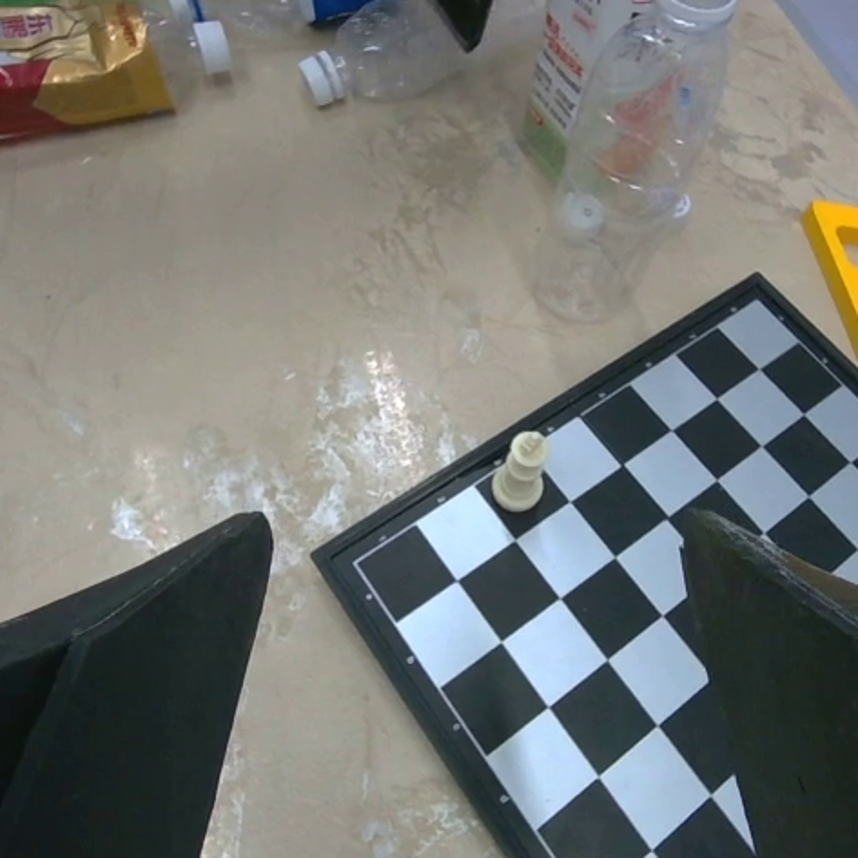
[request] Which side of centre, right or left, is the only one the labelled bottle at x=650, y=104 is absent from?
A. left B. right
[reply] A. left
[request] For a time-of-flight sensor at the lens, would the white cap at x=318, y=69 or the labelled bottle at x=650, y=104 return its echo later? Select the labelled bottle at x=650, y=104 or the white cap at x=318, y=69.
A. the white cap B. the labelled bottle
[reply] A. the white cap
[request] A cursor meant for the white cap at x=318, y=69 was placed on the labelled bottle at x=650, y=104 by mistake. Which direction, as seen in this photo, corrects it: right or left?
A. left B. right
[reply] A. left
